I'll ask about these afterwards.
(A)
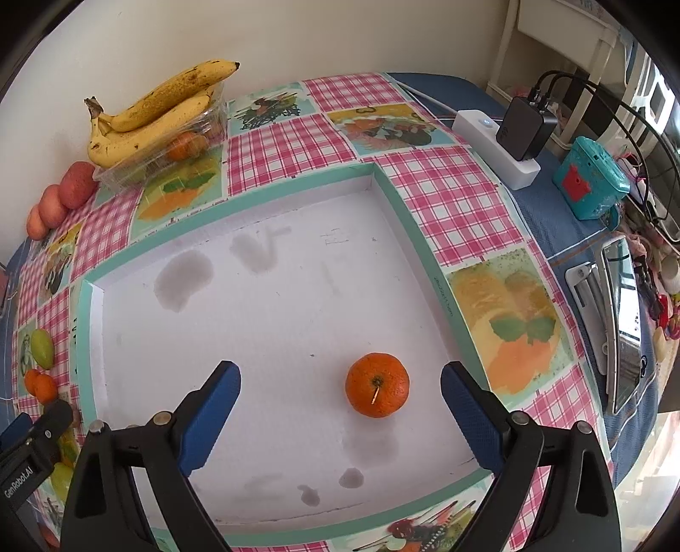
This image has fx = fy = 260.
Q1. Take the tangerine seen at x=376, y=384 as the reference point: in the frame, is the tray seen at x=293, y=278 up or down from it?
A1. up

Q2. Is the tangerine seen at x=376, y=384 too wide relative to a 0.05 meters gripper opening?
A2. no

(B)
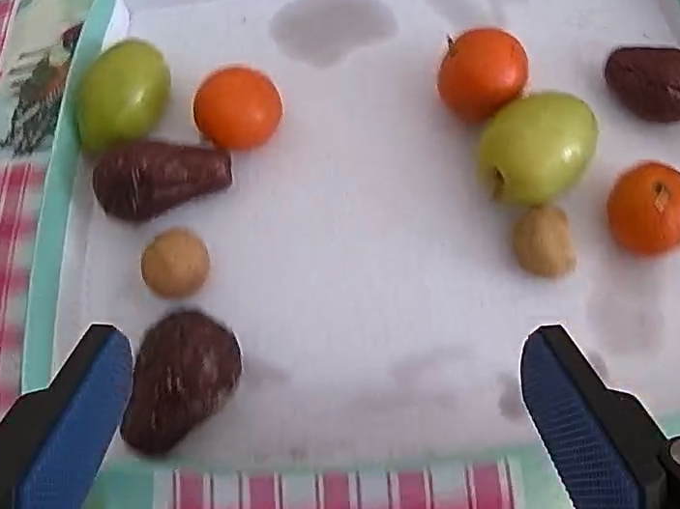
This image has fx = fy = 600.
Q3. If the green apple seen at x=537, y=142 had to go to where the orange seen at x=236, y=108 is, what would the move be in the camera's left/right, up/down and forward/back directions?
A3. left by 0.11 meters, then up by 0.02 meters, then forward by 0.03 meters

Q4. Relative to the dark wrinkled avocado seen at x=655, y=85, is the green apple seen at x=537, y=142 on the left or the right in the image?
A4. left

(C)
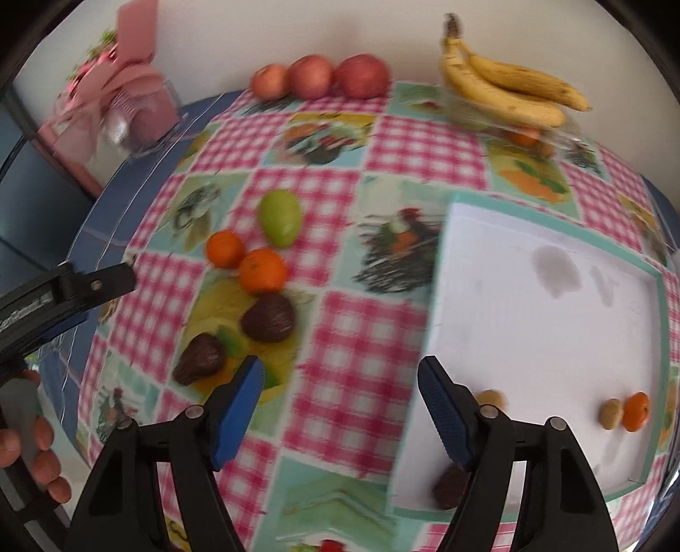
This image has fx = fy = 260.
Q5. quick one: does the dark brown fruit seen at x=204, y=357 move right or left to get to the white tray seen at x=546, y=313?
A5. right

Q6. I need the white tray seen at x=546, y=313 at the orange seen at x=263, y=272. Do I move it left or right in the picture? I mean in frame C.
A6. left

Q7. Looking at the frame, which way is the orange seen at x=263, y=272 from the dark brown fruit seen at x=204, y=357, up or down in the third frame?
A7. up

